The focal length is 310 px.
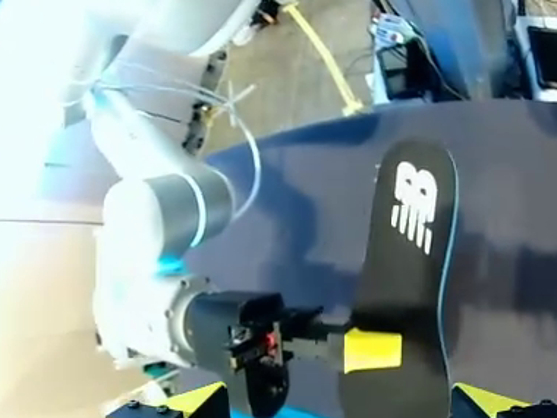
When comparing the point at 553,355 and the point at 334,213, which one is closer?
the point at 553,355

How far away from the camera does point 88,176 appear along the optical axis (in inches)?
69.88

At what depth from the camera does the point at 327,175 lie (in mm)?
636

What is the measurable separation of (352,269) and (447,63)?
2.391 feet

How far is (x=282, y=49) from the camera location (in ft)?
6.428

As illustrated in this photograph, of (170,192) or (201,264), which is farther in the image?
(201,264)

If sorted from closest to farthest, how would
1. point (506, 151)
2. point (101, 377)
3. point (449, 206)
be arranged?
point (449, 206), point (506, 151), point (101, 377)

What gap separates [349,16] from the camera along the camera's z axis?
5.424ft

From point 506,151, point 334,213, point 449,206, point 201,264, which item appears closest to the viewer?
point 449,206

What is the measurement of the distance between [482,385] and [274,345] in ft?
1.350

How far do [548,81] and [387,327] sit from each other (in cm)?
104.7

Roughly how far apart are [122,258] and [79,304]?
1.986m

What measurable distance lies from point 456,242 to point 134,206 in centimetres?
47.4

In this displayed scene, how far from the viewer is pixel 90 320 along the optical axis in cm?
184.8

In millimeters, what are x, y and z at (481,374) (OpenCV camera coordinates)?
(328, 264, 373)

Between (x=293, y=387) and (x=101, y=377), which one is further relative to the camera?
(x=101, y=377)

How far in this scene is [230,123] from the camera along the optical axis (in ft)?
7.071

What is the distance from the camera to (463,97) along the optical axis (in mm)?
922

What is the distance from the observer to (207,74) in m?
2.425

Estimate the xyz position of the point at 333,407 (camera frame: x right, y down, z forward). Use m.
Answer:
(0.101, 0.408, 0.542)

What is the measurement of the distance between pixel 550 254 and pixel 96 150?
7.345 ft

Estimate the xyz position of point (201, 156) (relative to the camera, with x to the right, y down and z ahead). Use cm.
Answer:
(-60.0, -41.9, 233.9)

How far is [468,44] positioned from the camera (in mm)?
629
